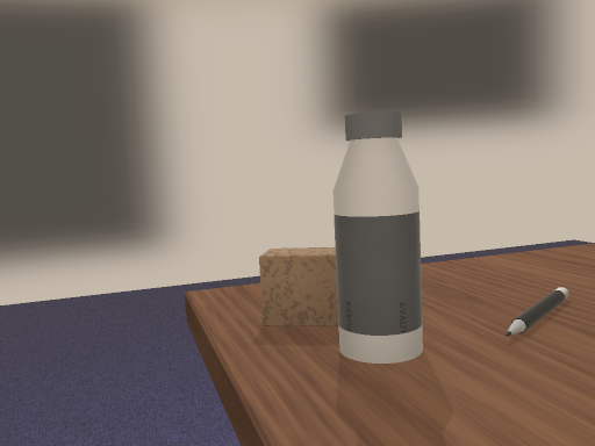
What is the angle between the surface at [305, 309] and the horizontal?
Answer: ~90°.
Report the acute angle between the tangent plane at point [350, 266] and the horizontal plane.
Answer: ~90°.
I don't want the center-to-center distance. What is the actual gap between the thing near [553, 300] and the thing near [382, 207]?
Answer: ~46 mm.
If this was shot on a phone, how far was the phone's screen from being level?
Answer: ~84°.
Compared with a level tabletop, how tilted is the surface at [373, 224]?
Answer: ~90°.
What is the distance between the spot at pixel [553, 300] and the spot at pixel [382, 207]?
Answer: ~162 mm.
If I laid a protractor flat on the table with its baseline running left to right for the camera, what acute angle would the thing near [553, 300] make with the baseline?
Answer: ~49°.
